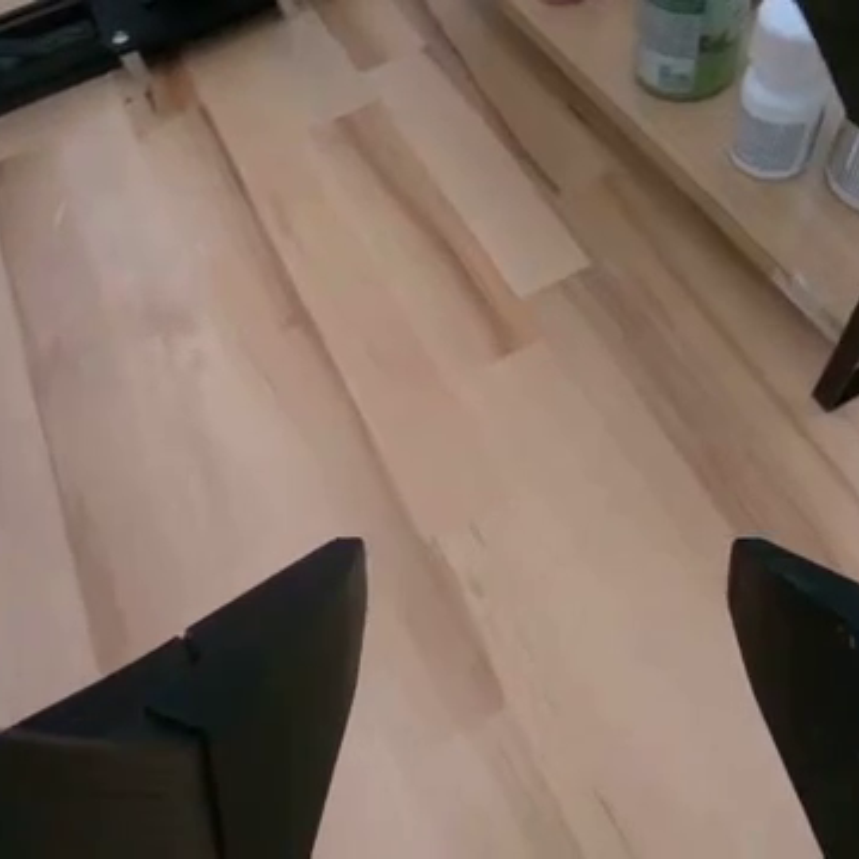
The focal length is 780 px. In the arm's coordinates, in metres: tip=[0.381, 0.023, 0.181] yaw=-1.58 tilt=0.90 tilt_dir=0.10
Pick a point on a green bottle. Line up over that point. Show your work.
Green bottle: at (697, 70)
Spot straight below the gripper: (586, 763)
Error right in the image ≈ 0.070 m
Error up in the image ≈ 0.282 m
Image right, in the arm's axes = (cos(yaw), sin(yaw)) = (cos(-1.58), sin(-1.58)) = (-0.009, -1.000)
Image up, in the arm's axes = (-sin(yaw), cos(yaw)) = (1.000, -0.009)
Move = error right × image right + error up × image up = 0.070 × (-0.009, -1.000) + 0.282 × (1.000, -0.009) = (0.281, -0.073) m
Goal = tip + move = (0.381, 0.023) + (0.281, -0.073) = (0.662, -0.050) m
Distance to move = √(0.281² + (-0.073)²) = 0.290 m
Lined up before the move (within 0.02 m)? 0.290 ≥ 0.02, so no
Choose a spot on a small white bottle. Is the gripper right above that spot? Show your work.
Small white bottle: at (783, 94)
Spot straight below the gripper: (586, 763)
Error right in the image ≈ 0.094 m
Error up in the image ≈ 0.230 m
Image right, in the arm's axes = (cos(yaw), sin(yaw)) = (cos(-1.58), sin(-1.58)) = (-0.009, -1.000)
Image up, in the arm's axes = (-sin(yaw), cos(yaw)) = (1.000, -0.009)
Move = error right × image right + error up × image up = 0.094 × (-0.009, -1.000) + 0.230 × (1.000, -0.009) = (0.229, -0.096) m
Goal = tip + move = (0.381, 0.023) + (0.229, -0.096) = (0.610, -0.073) m
Distance to move = √(0.229² + (-0.096)²) = 0.248 m
Lined up (within 0.02 m)? 0.248 ≥ 0.02, so no
